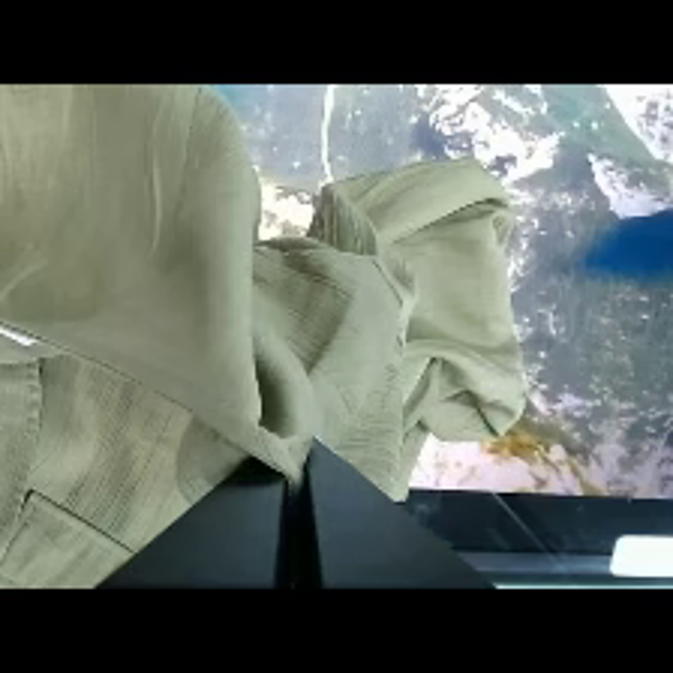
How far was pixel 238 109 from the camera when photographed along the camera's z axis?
353 millimetres

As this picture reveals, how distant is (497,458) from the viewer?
1.429 feet

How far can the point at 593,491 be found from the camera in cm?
45.6

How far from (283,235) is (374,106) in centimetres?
8.2

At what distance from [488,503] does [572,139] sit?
22.4cm

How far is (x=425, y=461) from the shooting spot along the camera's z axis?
428 mm

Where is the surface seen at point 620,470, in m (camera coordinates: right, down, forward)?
(0.217, 0.064, 0.455)

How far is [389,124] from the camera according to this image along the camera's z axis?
368 mm

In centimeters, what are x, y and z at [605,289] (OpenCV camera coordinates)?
(18.9, -5.0, 41.5)

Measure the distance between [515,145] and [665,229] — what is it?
11.0 centimetres

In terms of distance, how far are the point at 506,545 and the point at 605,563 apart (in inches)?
2.94

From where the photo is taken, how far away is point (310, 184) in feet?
1.210

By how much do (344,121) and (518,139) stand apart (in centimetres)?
9.9

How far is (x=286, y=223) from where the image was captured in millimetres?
372

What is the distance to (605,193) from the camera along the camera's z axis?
39.8 centimetres

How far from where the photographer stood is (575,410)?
43.6cm

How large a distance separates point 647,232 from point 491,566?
8.97 inches

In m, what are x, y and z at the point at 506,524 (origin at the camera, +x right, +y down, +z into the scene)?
(0.140, 0.098, 0.449)
